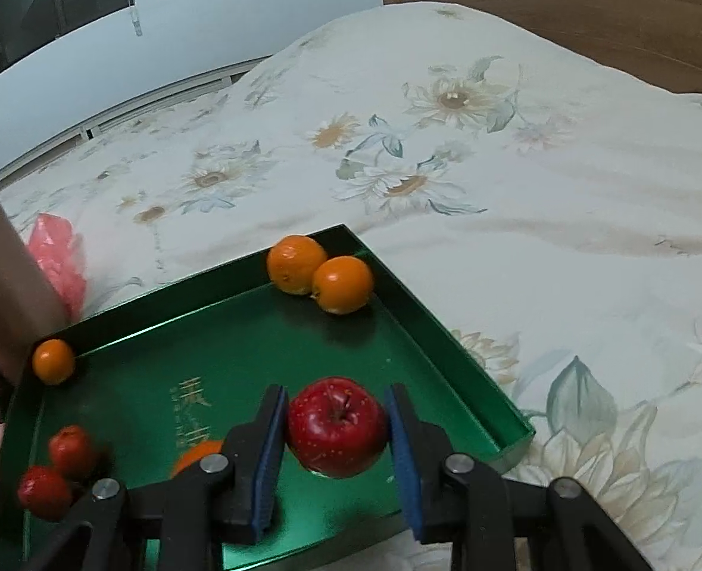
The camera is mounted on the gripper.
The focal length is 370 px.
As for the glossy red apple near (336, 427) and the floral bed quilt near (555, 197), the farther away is the floral bed quilt.
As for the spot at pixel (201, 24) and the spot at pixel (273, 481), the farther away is the spot at pixel (201, 24).
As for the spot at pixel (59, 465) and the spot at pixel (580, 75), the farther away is the spot at pixel (580, 75).
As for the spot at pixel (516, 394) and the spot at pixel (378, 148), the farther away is the spot at pixel (378, 148).
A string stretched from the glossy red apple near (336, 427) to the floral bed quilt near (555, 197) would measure 32.0cm.
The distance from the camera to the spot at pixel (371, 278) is 24.5cm.
